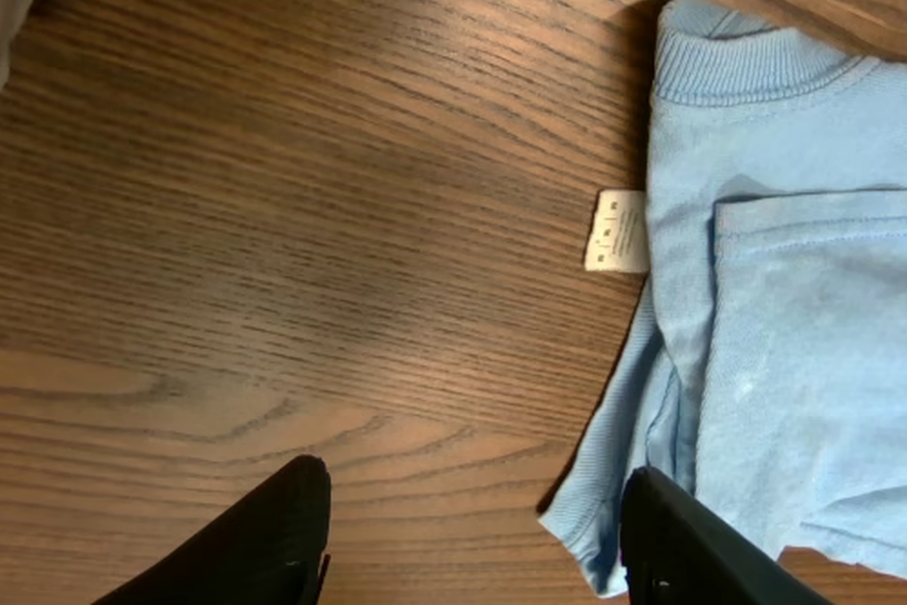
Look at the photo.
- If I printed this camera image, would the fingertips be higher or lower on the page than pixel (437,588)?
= higher
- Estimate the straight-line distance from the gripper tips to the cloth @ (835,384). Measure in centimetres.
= 15.6
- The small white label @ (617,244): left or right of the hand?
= right
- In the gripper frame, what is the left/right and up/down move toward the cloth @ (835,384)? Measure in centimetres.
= 11.9 to the right and 4.5 down
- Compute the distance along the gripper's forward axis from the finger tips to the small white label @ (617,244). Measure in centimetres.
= 10.1
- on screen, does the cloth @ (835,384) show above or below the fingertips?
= above
